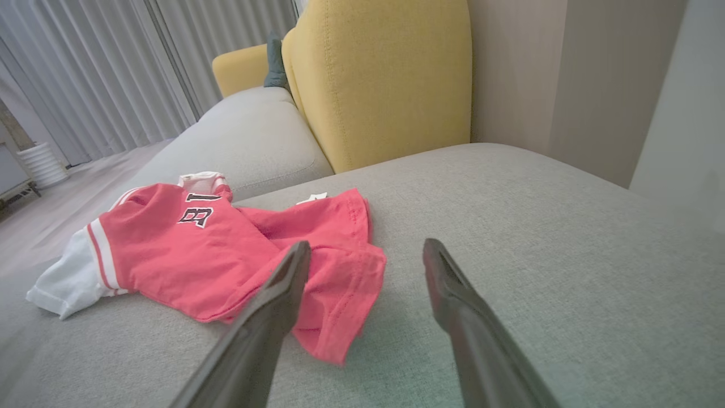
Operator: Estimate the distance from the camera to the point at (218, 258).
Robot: The estimated depth of the point at (218, 258) from the camera is 0.234 m.
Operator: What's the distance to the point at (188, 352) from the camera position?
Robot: The point at (188, 352) is at a depth of 0.202 m.
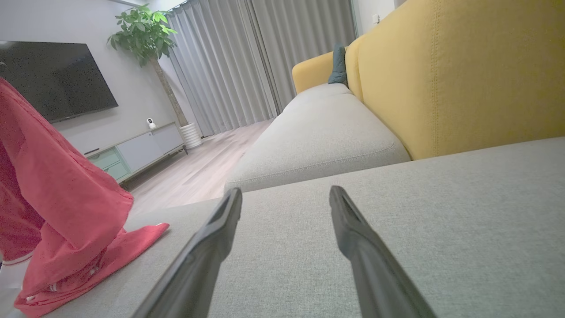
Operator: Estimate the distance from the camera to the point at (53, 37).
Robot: The estimated depth of the point at (53, 37) from the camera is 2.063 m.
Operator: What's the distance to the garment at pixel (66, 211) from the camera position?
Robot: The garment at pixel (66, 211) is at a depth of 0.290 m.
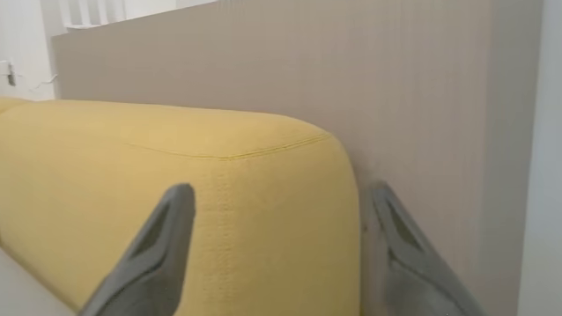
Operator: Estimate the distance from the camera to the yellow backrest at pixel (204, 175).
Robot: The estimated depth of the yellow backrest at pixel (204, 175) from the camera is 0.532 m.
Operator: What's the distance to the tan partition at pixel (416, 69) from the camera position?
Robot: The tan partition at pixel (416, 69) is at a depth of 0.628 m.
